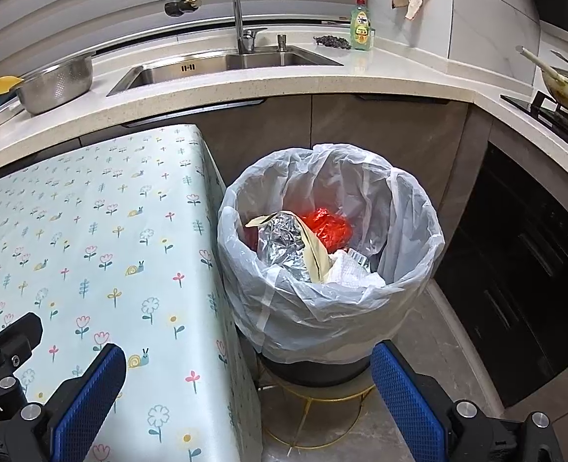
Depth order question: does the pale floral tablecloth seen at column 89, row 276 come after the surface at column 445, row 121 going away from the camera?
no
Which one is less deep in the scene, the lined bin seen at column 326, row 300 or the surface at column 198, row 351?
Should be the surface at column 198, row 351.
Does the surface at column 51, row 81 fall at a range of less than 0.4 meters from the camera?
no
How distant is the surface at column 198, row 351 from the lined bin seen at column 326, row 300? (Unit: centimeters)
That's roughly 11.0 centimeters.
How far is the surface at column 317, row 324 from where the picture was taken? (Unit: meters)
That's 0.274 meters.
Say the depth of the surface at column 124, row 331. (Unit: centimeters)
21.6 centimeters from the camera.
